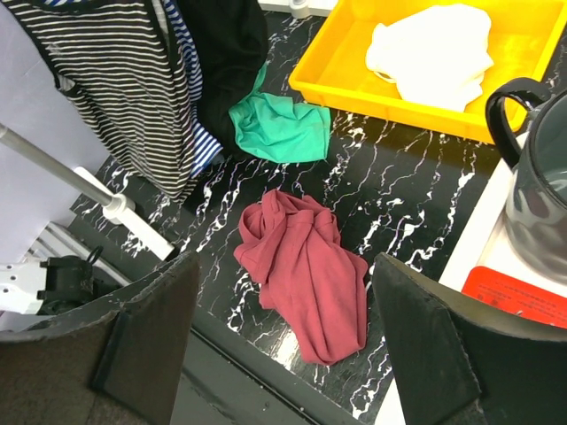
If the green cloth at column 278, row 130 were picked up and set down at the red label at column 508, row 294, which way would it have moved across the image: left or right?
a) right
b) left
a
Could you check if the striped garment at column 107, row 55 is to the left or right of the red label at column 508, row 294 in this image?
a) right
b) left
b
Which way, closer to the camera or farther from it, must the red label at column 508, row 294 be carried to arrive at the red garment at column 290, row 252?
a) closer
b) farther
b
